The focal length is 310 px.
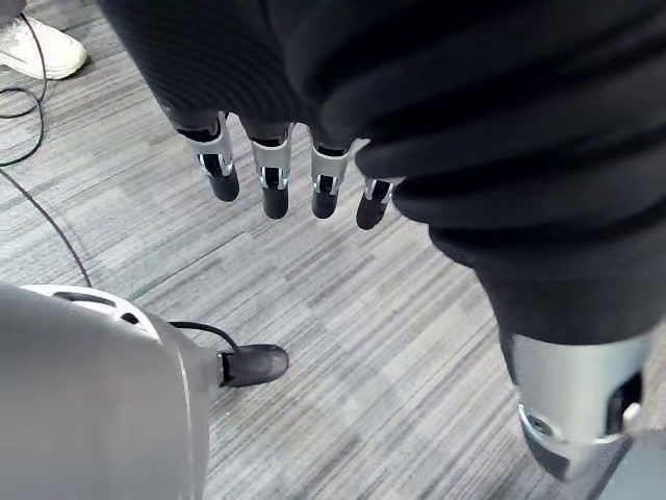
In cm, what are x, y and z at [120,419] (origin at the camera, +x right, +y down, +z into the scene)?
(-8.4, 6.0, 12.0)

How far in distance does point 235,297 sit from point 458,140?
0.580 metres

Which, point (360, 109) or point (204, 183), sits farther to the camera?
point (204, 183)

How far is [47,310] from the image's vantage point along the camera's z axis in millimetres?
111

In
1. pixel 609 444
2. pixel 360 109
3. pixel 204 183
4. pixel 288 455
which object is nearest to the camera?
pixel 360 109

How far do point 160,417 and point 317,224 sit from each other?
1.784 ft

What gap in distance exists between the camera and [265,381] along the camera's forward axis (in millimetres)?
541

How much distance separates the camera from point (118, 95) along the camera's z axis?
0.691 meters

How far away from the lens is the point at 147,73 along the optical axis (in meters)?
0.066

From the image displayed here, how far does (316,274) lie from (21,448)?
1.800 feet

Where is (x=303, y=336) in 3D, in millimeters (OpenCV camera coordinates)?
(-72, 144, 589)

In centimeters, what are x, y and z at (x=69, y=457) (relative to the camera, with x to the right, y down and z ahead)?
(-8.5, 6.2, 9.7)

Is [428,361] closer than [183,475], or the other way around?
[183,475]

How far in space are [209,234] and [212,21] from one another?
62.3 centimetres

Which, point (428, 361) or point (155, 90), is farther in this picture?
point (428, 361)

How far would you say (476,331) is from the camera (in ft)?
2.098

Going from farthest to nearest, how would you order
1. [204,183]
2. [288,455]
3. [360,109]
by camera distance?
[204,183], [288,455], [360,109]

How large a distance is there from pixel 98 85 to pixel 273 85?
2.915 feet

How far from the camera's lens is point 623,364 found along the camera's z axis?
10.2cm

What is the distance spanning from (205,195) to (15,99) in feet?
1.363

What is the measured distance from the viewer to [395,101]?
0.065m

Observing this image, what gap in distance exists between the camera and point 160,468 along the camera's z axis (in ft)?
0.446

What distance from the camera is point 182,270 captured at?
23.39 inches
